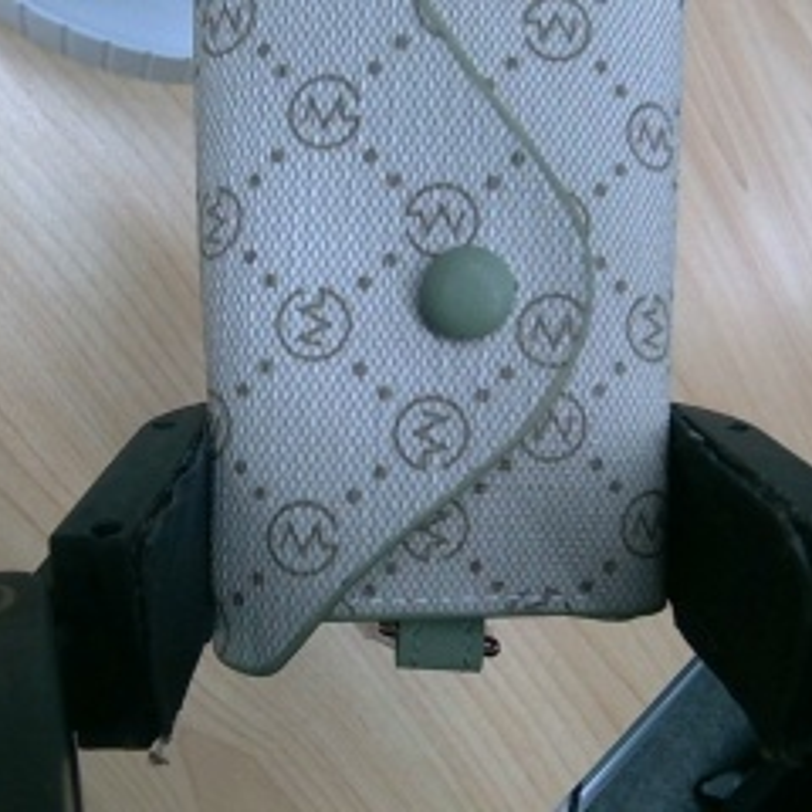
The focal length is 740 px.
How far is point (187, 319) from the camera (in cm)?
20.7
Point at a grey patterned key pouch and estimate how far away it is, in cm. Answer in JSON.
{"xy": [441, 133], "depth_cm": 7.8}
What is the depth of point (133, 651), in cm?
6.7
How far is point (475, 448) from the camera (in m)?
0.08
